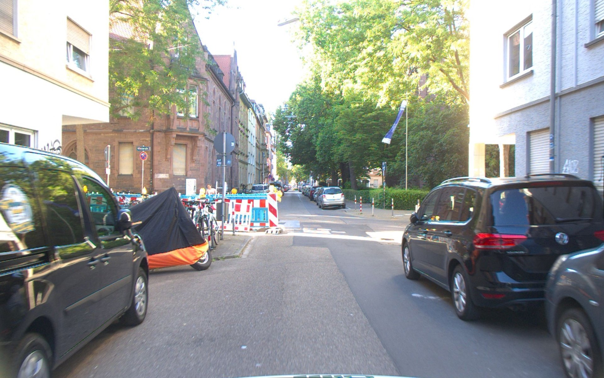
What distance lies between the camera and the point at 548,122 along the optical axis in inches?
459

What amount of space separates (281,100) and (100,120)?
194ft

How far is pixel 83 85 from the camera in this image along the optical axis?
14935mm

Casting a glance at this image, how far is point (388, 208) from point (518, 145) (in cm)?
1878

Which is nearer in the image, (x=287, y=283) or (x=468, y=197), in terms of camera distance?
(x=468, y=197)

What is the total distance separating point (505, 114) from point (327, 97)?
4308 centimetres

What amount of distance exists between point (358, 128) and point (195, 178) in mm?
16053

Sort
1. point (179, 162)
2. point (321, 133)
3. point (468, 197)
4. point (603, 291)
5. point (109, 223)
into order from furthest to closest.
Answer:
point (321, 133) → point (179, 162) → point (468, 197) → point (109, 223) → point (603, 291)

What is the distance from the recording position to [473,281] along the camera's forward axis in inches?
232

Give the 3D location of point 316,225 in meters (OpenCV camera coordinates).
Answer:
(0.35, 1.41, 18.89)

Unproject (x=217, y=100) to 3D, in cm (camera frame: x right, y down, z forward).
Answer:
(-731, -661, 4135)

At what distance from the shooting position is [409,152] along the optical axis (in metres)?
35.3

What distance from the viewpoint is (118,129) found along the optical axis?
32441 mm

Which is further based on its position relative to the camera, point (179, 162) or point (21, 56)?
point (179, 162)

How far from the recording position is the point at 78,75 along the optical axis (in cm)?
1460

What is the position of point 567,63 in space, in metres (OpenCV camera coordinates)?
(5.58, -2.49, 10.85)

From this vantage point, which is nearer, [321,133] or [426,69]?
[426,69]

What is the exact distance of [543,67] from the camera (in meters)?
12.0

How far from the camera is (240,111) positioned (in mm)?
60373

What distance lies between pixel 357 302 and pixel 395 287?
128cm

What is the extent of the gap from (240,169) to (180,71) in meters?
33.4

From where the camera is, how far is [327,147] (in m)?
48.9

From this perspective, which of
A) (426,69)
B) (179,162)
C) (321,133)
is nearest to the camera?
(426,69)
